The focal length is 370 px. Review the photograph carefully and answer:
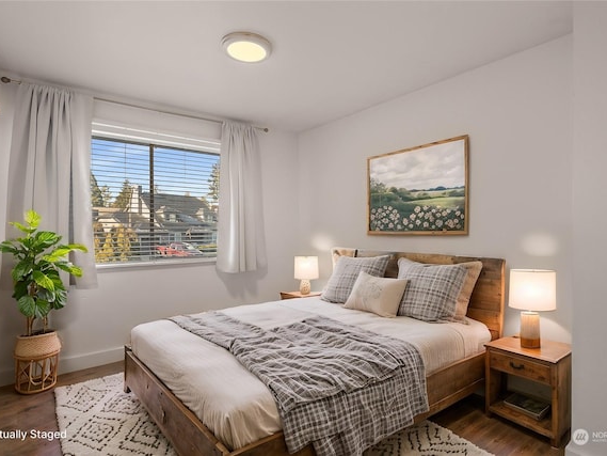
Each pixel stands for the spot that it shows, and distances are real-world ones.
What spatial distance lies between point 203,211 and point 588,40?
3.63 metres

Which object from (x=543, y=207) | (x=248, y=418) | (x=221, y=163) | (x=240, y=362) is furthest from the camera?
(x=221, y=163)

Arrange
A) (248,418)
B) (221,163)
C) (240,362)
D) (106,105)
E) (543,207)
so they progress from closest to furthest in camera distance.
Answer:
1. (248,418)
2. (240,362)
3. (543,207)
4. (106,105)
5. (221,163)

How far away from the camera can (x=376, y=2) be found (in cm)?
212

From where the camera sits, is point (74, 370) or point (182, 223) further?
point (182, 223)

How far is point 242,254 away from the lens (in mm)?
4202

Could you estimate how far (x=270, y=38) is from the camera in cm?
251

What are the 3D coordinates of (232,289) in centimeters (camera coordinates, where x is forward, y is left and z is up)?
(433, 83, -72)

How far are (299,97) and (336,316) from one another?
2109mm

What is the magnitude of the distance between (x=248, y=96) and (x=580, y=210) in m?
2.85

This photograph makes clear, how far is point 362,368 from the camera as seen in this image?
1.90 m

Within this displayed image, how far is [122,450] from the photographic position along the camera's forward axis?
2102 mm

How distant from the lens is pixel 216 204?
14.3 ft

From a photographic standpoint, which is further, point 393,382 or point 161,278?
point 161,278

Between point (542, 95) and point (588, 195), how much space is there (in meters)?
1.09

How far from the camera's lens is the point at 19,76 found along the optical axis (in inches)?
123

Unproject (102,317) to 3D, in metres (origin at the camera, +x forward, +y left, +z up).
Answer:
(3.51, 1.89, -0.85)

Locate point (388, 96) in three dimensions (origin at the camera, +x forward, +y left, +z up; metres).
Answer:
(3.55, -0.83, 1.27)

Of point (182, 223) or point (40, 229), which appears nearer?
point (40, 229)

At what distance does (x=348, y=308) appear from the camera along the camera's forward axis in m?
3.13

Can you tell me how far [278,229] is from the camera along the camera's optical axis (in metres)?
4.72

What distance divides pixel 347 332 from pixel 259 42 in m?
2.02

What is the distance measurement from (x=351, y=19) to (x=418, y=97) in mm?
1340
